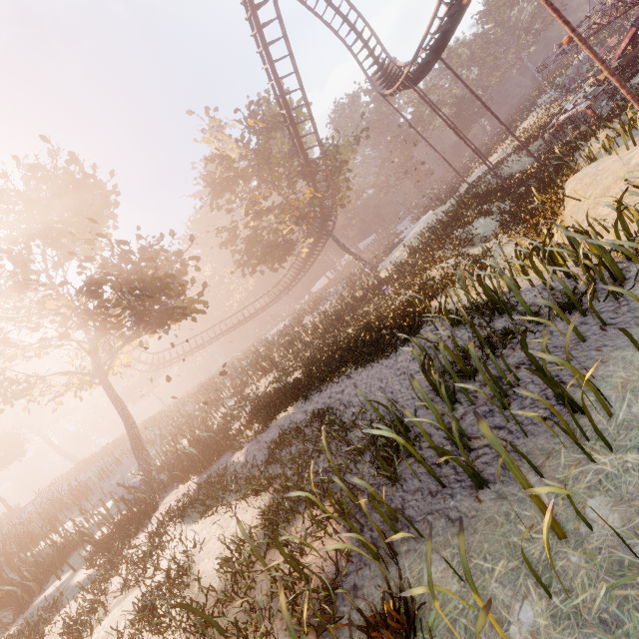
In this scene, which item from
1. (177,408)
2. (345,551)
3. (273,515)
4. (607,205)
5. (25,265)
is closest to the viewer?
(345,551)

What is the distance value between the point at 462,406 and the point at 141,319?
1411cm

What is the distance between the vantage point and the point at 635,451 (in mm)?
2732

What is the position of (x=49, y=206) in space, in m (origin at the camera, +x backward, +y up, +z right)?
(-13.09, 4.64, -11.06)

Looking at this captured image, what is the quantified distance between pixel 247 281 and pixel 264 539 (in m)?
60.0

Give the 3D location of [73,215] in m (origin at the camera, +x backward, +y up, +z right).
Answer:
(-15.59, 5.09, -12.01)

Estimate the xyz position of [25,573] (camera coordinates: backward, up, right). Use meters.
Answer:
(-10.57, -8.41, -9.73)

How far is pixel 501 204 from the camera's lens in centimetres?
1820

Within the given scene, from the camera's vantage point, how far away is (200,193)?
6912 centimetres

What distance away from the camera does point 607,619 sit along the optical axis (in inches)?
80.0

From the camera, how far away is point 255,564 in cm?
507

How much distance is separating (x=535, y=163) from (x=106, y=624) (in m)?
28.0

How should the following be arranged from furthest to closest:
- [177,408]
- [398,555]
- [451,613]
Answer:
[177,408] > [398,555] > [451,613]

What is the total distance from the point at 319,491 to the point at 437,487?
203 cm

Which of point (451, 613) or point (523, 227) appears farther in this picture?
point (523, 227)

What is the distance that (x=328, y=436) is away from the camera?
6926mm

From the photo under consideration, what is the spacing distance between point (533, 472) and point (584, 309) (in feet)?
9.92

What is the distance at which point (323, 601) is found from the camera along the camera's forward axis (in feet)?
11.4

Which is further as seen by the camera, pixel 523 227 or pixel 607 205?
pixel 523 227

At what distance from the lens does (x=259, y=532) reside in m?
5.79

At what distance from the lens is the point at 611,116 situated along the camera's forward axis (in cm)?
1628

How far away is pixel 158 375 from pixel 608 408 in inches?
1997

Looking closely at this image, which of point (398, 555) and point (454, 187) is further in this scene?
point (454, 187)
